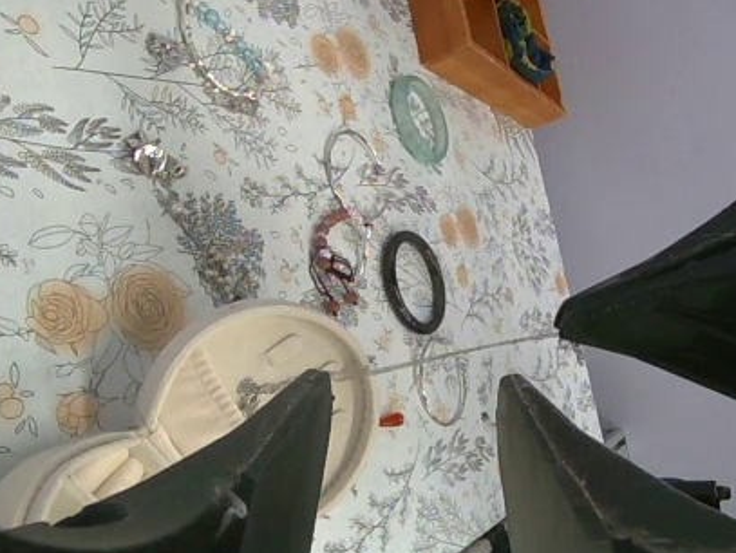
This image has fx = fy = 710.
For the log: distance between the point at 530,76 and the point at 9,190? Use cm.
54.7

Tell me the distance from the camera to the point at 512,4. Use cm.
70.7

What distance separates the point at 727,215 from the point at 512,4? Use cm.
52.4

